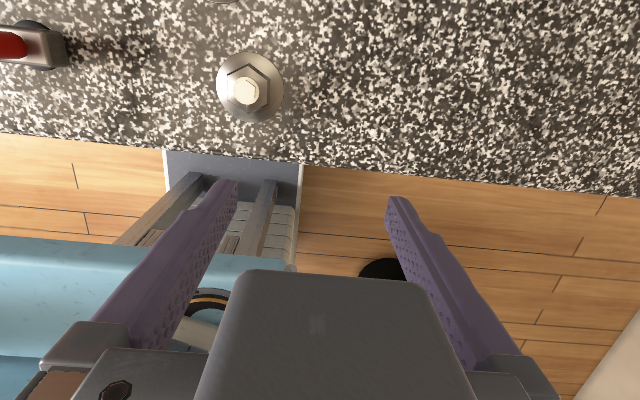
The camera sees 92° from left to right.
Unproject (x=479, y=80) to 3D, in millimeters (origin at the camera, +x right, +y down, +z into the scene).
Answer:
(209, -156, 405)

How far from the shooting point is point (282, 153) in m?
0.443

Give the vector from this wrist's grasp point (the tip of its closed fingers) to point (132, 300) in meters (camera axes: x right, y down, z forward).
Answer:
(-0.045, 0.025, -0.088)

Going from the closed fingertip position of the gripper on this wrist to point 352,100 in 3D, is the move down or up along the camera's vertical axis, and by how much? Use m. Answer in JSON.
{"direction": "up", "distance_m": 0.134}

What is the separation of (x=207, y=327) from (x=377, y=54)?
1.315 feet

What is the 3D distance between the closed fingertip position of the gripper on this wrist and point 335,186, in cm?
134.9

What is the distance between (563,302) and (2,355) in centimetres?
241.5

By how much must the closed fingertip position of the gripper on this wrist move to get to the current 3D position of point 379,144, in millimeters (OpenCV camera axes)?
(88, -80, 271)

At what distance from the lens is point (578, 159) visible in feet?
1.488

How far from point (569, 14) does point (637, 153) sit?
0.238 metres

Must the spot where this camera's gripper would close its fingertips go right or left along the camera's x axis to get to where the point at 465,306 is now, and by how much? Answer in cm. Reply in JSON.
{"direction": "right", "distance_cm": 4.8}

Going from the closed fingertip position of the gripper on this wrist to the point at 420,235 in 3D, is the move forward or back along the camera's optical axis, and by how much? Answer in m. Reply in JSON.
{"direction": "back", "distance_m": 0.039}

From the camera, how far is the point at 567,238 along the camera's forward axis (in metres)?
1.663

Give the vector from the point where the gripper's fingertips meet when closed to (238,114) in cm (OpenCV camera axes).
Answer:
(-10.5, -11.5, 24.2)

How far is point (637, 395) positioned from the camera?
1.856 meters

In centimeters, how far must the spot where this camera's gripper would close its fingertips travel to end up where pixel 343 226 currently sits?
145.5

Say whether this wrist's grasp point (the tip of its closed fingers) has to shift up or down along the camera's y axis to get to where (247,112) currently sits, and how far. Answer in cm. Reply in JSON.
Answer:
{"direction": "up", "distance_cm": 11.3}

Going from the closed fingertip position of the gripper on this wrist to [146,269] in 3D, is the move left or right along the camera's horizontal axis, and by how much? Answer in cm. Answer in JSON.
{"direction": "left", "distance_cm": 4.8}

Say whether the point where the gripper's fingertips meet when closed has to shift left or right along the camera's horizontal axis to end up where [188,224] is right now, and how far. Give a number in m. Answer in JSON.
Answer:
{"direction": "left", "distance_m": 0.046}

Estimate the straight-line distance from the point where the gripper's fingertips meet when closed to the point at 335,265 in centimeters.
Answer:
159.4
